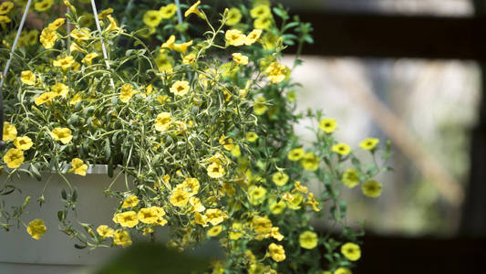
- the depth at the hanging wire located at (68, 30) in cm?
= 130.2
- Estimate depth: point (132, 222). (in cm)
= 112.1
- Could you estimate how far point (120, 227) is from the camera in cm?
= 115.4
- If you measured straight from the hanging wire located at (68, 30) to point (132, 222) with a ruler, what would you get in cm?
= 35.8
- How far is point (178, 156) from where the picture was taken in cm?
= 120.5
